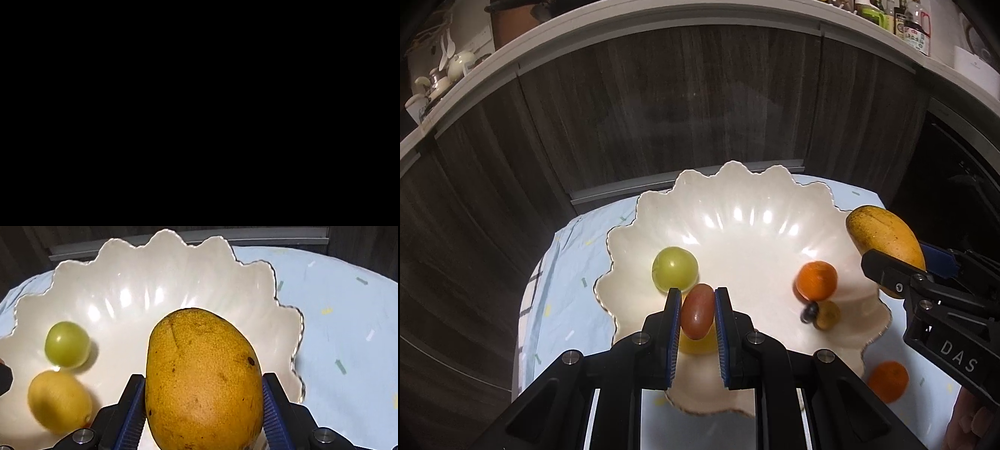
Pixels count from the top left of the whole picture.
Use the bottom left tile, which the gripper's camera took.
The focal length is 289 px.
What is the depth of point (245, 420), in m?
0.095
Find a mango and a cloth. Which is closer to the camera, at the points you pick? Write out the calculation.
Mango: pixel (204, 389), depth ≈ 9.8 cm
Cloth: pixel (362, 334), depth ≈ 25.7 cm
Compare the depths: 9.8 < 25.7
Answer: mango
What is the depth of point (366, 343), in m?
0.249
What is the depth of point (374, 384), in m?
0.218
